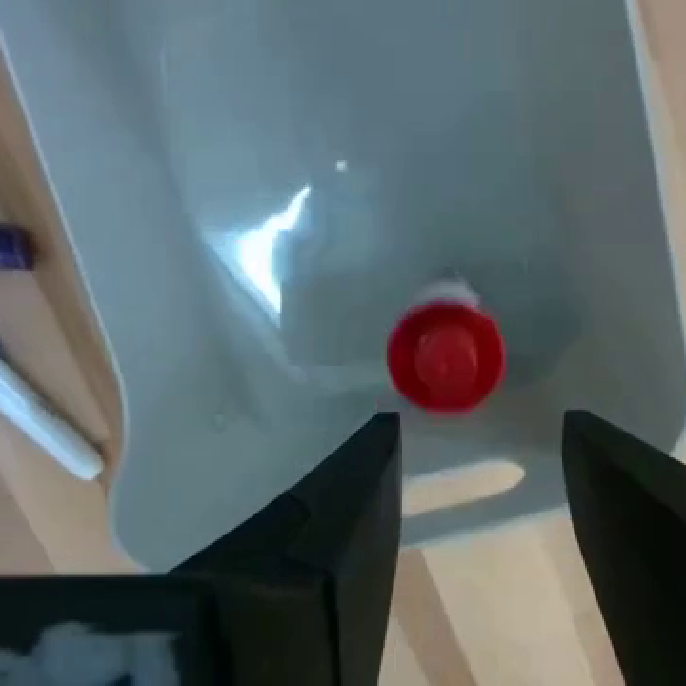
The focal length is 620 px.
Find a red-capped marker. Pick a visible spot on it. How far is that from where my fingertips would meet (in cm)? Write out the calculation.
Where the fingertips would meet: at (497, 447), depth ≈ 10.9 cm
Red-capped marker: at (444, 357), depth ≈ 9.0 cm
Ahead = object depth - fingertip depth = 9.0 - 10.9 = -1.9 cm
Right of the fingertips ≈ -0.9 cm
Down from the fingertips ≈ -1.6 cm
Total distance = √(ahead² + right² + down²) = √((-1.9)² + (-0.9)² + (-1.6)²) = 2.6 cm
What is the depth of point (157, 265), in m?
0.18
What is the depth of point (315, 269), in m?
0.21
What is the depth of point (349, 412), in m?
0.22
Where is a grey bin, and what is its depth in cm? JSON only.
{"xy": [593, 229], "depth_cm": 18.1}
